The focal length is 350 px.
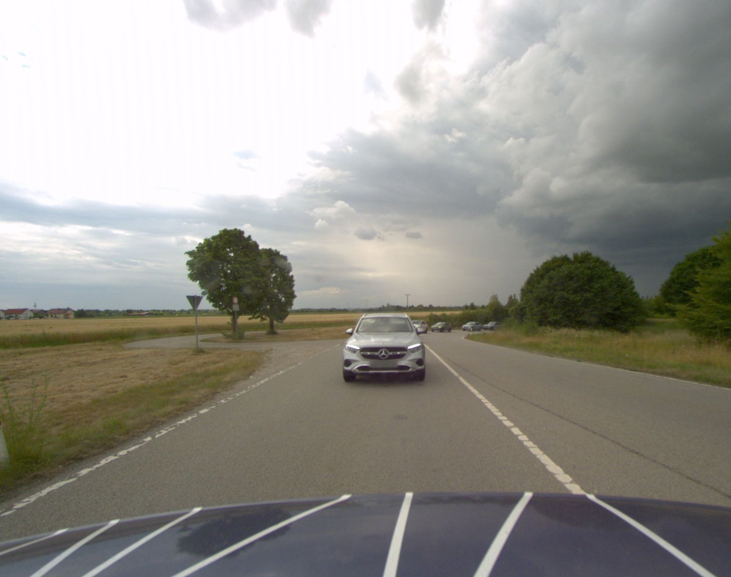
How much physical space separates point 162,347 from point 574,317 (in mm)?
29814

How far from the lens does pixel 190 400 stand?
7.35m

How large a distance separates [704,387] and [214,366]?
1439 centimetres

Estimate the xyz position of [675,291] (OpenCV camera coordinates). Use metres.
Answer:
(38.61, 0.26, 39.35)

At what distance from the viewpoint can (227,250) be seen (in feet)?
98.2

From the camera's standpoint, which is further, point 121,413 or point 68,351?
point 68,351

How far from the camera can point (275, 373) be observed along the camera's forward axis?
35.8 ft

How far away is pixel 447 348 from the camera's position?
697 inches

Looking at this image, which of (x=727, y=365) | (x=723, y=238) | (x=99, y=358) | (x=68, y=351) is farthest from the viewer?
(x=68, y=351)

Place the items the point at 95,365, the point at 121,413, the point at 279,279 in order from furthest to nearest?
1. the point at 279,279
2. the point at 95,365
3. the point at 121,413

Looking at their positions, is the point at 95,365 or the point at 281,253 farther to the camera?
the point at 281,253

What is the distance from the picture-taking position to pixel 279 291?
3506 cm

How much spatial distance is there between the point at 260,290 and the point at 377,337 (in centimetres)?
2234

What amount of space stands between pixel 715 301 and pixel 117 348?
31.5 m

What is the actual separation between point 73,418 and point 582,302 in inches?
1171

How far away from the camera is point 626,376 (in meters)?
8.64

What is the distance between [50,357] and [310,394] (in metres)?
15.9

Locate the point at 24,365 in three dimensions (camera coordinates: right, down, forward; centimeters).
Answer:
(-1270, 302, 1492)

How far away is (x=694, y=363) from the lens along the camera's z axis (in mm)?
9348

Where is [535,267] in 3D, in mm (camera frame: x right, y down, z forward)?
(20413, -2470, 40087)

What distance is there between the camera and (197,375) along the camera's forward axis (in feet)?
35.5

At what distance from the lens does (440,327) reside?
52.1 meters

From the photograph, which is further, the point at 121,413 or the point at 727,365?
the point at 727,365
